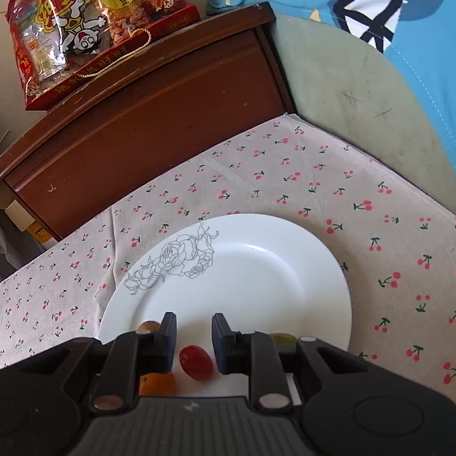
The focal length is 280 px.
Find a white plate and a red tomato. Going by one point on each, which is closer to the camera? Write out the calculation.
White plate: at (258, 269), depth ≈ 21.9 cm
Red tomato: at (195, 361), depth ≈ 17.7 cm
Compare the depths: 17.7 < 21.9
Closer to the camera: red tomato
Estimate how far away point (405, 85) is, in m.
0.129
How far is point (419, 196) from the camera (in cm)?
17.1
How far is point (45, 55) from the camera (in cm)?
39.7
